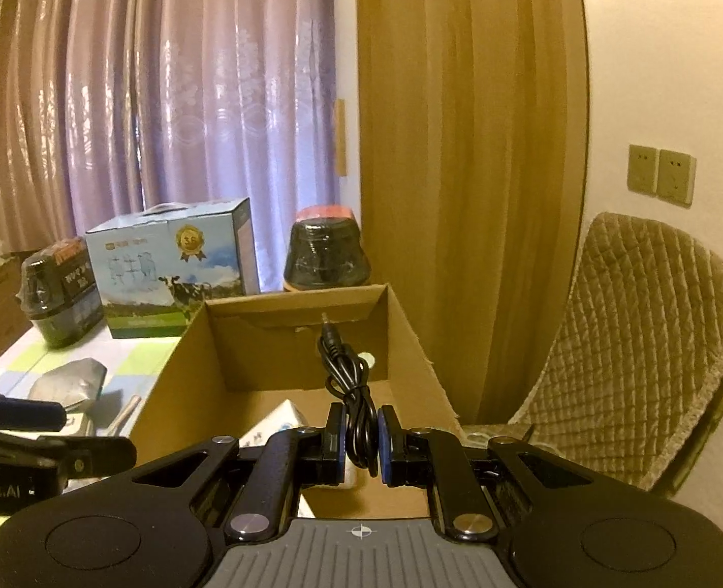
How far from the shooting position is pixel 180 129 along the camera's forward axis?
1.276 metres

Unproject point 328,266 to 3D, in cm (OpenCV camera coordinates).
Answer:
(-4.3, -3.6, 49.9)

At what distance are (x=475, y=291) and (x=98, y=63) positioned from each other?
168.3 cm

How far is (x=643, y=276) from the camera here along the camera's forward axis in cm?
50.1

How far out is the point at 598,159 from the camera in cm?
65.2

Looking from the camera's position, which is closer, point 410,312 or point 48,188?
point 410,312

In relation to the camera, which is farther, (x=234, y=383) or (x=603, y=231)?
(x=603, y=231)

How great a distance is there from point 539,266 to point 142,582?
86.0 cm

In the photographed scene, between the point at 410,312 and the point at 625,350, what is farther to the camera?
the point at 410,312

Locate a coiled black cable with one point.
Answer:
(349,378)

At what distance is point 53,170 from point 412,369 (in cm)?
175.5

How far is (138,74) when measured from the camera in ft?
3.710

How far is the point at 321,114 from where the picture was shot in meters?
1.304

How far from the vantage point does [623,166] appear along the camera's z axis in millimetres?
580

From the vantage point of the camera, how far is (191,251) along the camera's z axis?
0.520 meters

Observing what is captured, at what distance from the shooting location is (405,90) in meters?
0.611

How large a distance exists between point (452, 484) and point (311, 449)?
0.040m

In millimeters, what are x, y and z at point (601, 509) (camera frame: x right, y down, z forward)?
(44, 38, 51)
